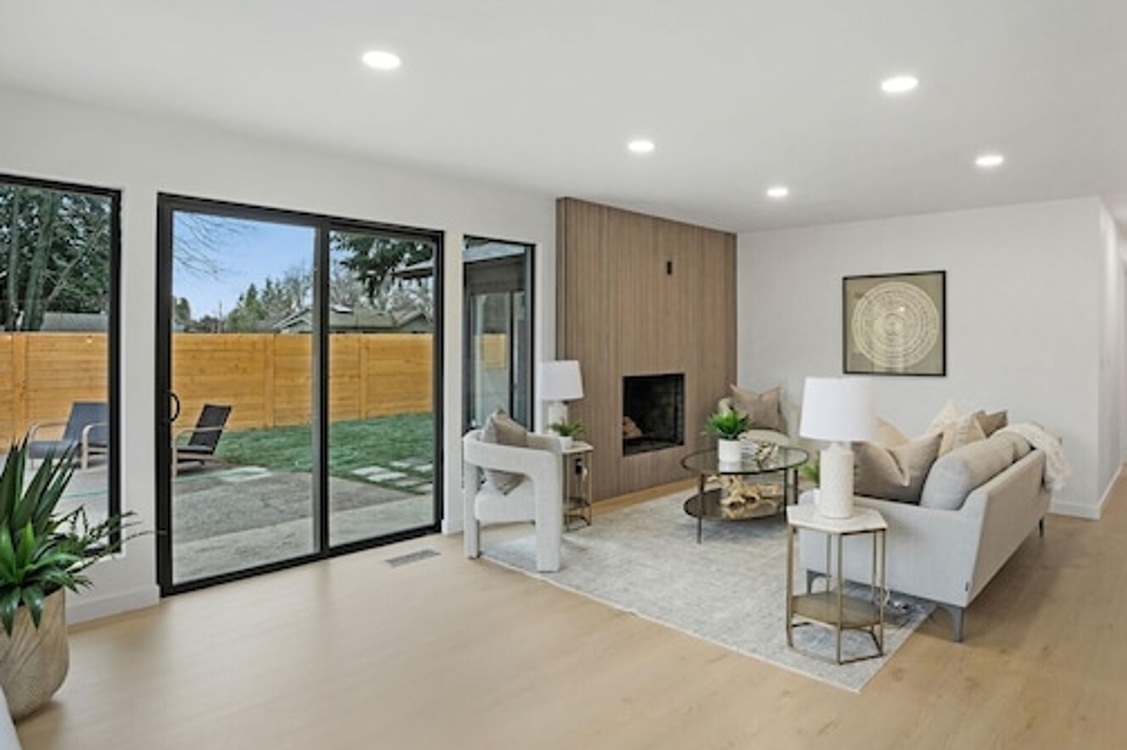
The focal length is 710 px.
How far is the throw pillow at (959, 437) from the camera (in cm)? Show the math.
Opposite edges: (938, 454), (985, 433)
Real span ~ 29.3 cm
Apparent span = sqrt((985 - 938)**2 + (454 - 433)**2) = 51 px
Distance from the camera = focal length * real span / apparent span = 710 * 29.3 / 51 = 407.9 cm
